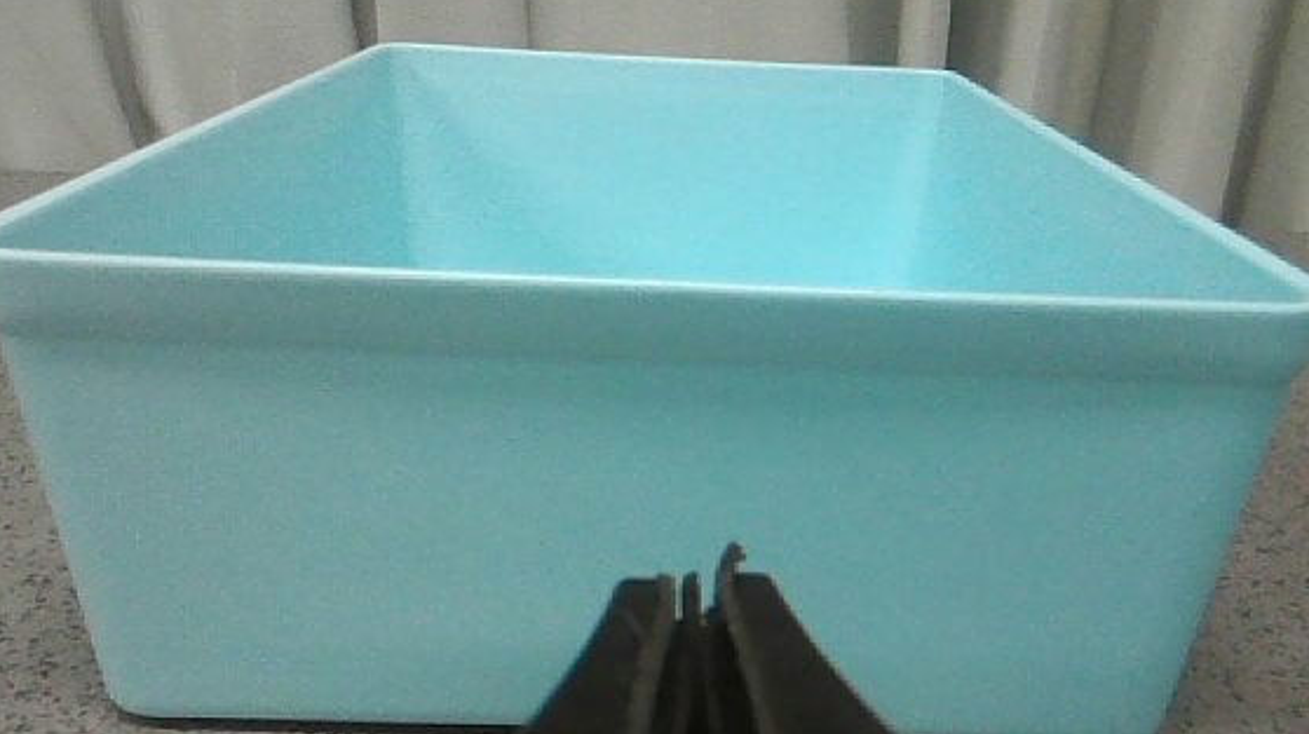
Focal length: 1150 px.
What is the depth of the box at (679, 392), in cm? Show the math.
Physical size: about 22.0 cm
Edges: (10, 371), (1279, 411)
Apparent size = sqrt((1279 - 10)^2 + (411 - 371)^2) = 1270 px
Depth = focal length * physical size / apparent size = 1150 * 22.0 / 1270 = 19.9 cm
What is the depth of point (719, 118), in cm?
48.2
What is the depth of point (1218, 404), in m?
0.20
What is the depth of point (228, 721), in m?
0.24
